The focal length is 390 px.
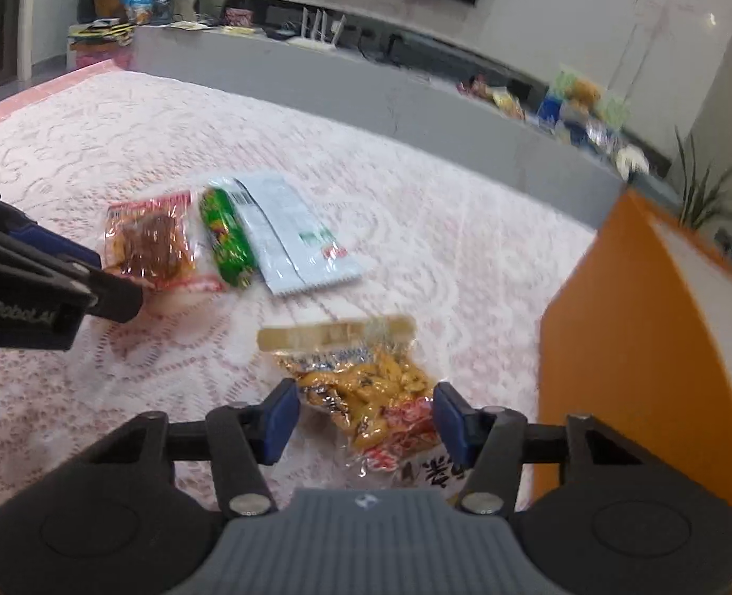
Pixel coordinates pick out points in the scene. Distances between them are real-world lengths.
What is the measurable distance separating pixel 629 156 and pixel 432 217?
1.518 m

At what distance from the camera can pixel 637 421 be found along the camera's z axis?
4.56 inches

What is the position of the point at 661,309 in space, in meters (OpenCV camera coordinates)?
(0.119, 0.005, 0.126)

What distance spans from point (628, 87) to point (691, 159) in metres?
0.457

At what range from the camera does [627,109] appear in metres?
1.315

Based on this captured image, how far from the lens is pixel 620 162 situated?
4.316 ft

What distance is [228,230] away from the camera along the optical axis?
0.209 metres

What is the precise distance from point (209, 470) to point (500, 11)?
1.779 metres

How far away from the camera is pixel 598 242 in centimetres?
20.9

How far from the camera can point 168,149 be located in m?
0.306

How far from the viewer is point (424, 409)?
132 millimetres

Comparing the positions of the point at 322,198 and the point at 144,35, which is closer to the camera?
the point at 322,198

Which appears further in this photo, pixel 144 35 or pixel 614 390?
pixel 144 35

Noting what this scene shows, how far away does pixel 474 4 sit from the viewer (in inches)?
47.19

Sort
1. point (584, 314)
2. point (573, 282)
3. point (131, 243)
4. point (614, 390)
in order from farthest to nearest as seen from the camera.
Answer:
point (573, 282) > point (584, 314) > point (131, 243) > point (614, 390)

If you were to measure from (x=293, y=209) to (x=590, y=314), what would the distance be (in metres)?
0.195

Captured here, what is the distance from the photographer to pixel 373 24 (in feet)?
4.683

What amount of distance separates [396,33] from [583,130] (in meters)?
0.909

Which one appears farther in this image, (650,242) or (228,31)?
(228,31)

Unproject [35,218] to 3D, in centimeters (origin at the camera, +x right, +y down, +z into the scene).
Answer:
(-23.3, -5.6, 20.0)

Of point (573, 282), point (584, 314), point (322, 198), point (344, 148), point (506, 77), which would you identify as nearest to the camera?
point (584, 314)

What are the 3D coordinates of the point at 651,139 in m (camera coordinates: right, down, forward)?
(1.311, -0.733, 1.355)

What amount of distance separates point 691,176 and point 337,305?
1.958m
